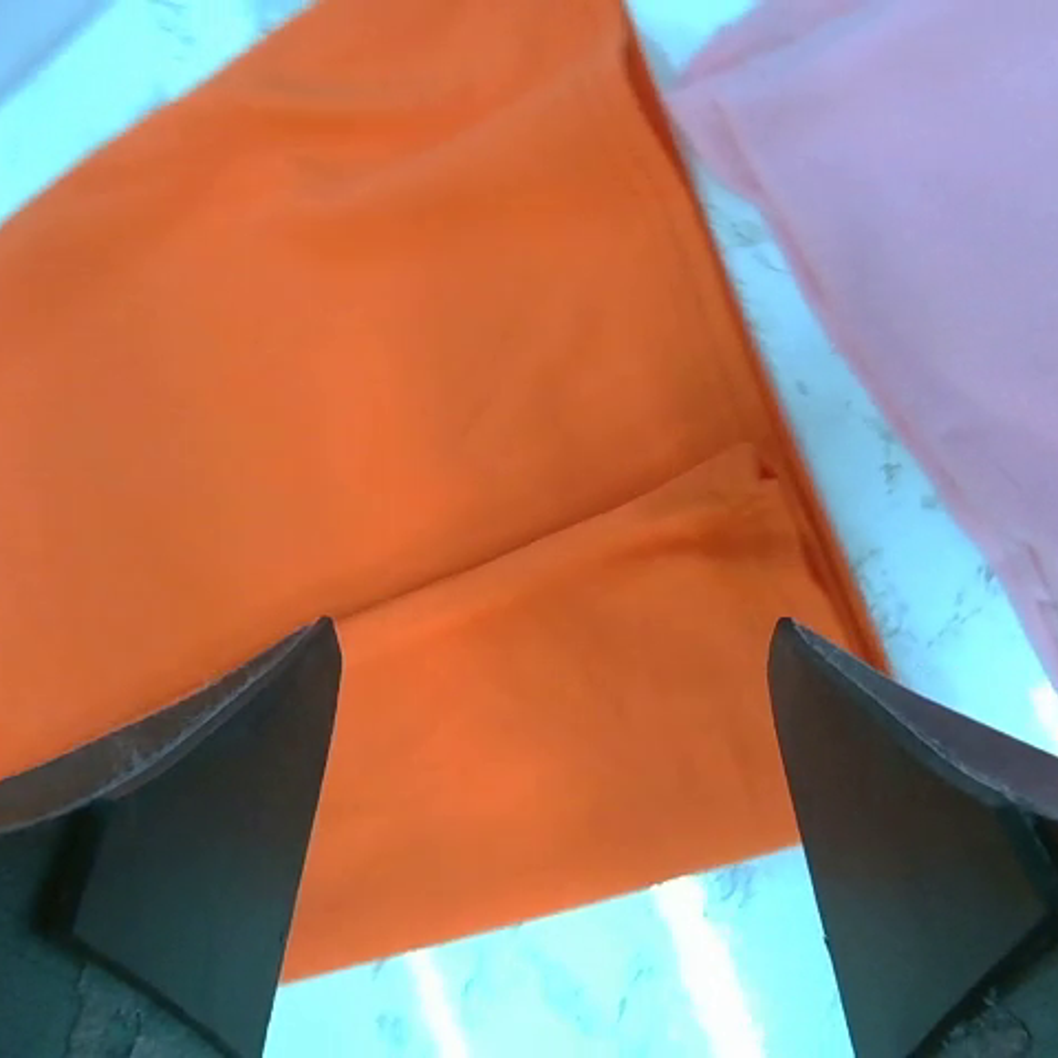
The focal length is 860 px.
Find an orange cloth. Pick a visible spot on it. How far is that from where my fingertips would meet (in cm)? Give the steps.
Where the fingertips would meet: at (551, 651), depth ≈ 14.9 cm
Orange cloth: at (373, 342), depth ≈ 29.6 cm
Ahead = object depth − fingertip depth = 29.6 − 14.9 = 14.7 cm
Right of the fingertips ≈ -6.3 cm
Down from the fingertips ≈ -8.6 cm
Distance = √(ahead² + right² + down²) = √(14.7² + (-6.3)² + (-8.6)²) = 18.2 cm
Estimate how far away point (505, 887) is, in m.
0.268
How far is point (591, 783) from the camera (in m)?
0.258
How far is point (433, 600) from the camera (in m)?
0.271
